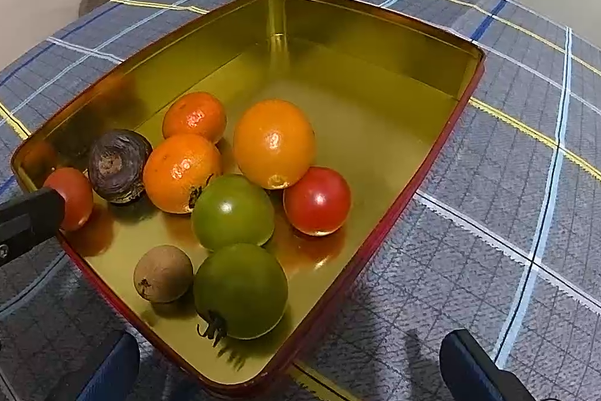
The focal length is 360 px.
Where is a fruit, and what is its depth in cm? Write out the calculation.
Pixel: (228, 181)
Edge pixels: (191, 217), (272, 206)
Size in pixels = √((272 − 191)² + (217 − 206)²) = 82 px
Real size ≈ 3.5 cm
Distance from the camera = focal length × real size / size in pixels = 360 × 3.5 / 82 = 15.4 cm
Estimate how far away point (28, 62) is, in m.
0.32
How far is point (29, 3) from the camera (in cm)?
95.4
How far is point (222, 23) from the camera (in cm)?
22.6
